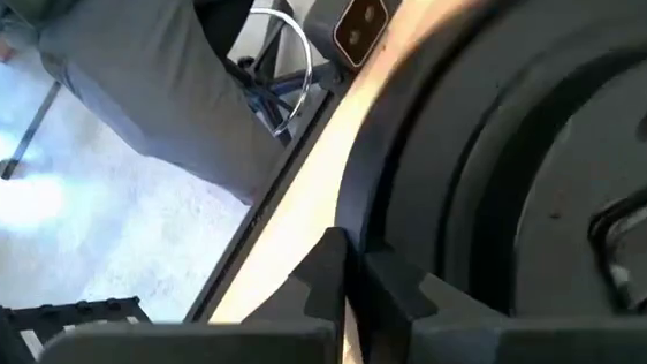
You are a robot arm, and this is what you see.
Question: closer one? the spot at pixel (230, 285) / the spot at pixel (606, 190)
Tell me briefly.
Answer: The spot at pixel (606, 190) is nearer.

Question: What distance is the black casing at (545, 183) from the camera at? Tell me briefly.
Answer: Depth: 12.4 cm.

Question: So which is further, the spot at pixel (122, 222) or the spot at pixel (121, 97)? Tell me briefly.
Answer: The spot at pixel (122, 222) is farther.

